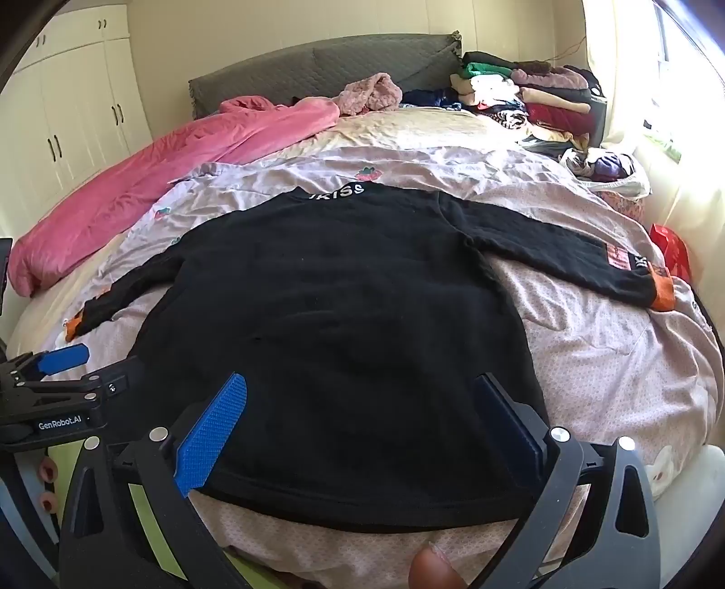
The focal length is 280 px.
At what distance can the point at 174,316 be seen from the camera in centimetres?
27.3

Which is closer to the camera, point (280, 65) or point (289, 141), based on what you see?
point (289, 141)

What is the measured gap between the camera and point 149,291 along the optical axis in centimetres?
33.1

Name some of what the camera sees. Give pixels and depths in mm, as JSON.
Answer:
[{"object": "grey headboard", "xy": [316, 67], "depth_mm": 1497}, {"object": "small black long-sleeved sweater", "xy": [335, 326], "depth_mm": 247}]

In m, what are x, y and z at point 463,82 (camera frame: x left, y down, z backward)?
(-0.674, -1.403, -1.319)

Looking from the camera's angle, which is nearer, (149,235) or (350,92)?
(149,235)

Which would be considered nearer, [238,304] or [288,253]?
[238,304]

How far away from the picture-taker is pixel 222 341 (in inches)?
9.55

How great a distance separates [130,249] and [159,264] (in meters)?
0.234

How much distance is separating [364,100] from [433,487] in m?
1.771

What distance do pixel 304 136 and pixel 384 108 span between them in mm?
760

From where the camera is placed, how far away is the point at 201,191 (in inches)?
23.26

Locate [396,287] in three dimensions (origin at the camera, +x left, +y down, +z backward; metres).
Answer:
(-0.036, -0.010, -0.275)

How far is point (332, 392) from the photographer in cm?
20.5

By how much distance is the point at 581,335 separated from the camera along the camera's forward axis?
0.203 meters

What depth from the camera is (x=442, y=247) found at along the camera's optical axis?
1.026ft

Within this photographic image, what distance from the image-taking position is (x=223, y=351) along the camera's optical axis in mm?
234

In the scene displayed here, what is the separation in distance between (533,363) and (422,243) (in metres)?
0.190
